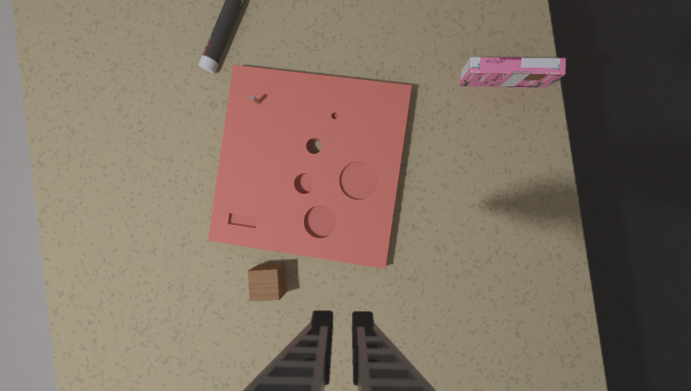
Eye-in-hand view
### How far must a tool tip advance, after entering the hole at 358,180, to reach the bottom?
around 4 mm

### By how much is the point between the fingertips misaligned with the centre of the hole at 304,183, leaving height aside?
around 87 mm

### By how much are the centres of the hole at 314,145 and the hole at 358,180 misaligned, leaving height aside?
around 56 mm

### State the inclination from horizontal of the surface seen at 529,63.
around 0°

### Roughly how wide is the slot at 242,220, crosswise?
around 11 mm

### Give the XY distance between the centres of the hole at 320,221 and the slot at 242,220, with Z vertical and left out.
around 79 mm

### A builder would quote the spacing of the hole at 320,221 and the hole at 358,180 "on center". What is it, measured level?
around 56 mm

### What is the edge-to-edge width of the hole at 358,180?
around 38 mm

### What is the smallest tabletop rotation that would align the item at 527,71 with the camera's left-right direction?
around 3°

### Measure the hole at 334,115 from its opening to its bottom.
around 6 mm

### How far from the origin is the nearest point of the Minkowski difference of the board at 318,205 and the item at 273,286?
around 14 mm

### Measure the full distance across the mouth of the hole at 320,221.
around 33 mm

